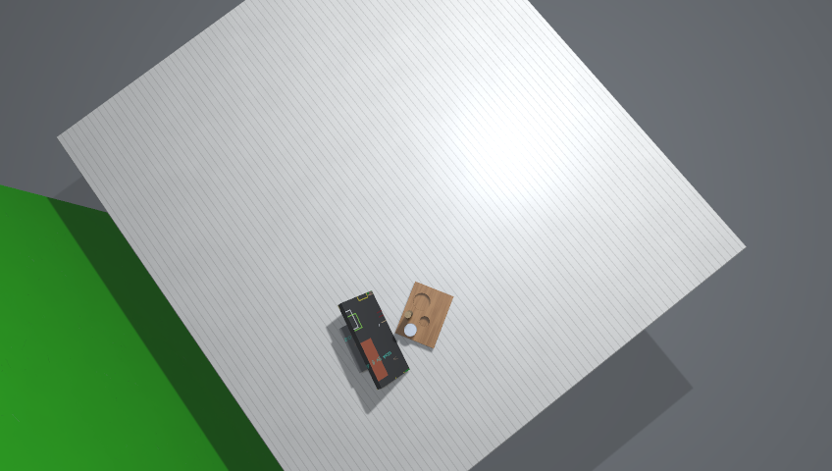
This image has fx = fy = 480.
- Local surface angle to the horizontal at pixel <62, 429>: 90°
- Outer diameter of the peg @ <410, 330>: 2 cm
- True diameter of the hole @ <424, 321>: 2 cm
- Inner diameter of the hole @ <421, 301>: 3 cm
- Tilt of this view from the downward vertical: 8°
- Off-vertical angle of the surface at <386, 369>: 39°
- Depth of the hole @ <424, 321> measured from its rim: 1 cm
